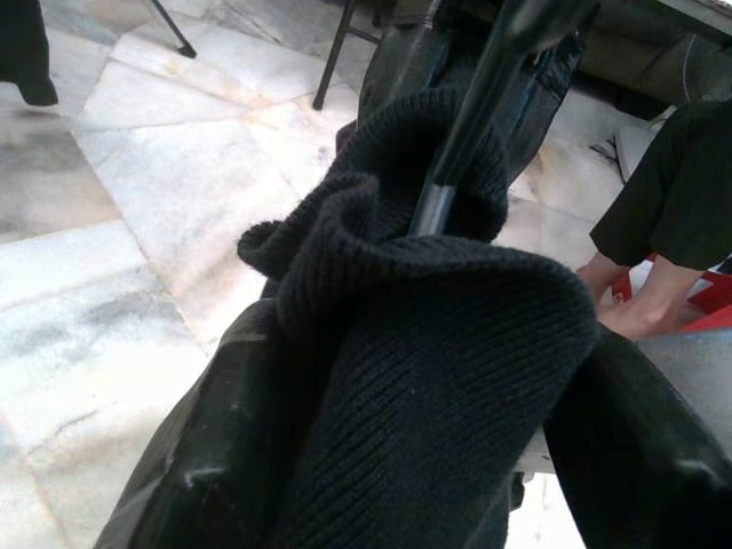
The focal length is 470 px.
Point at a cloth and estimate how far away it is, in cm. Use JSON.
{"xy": [451, 337], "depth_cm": 6.2}
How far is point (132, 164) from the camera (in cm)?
91.4
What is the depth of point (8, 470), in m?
0.634
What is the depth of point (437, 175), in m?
0.071
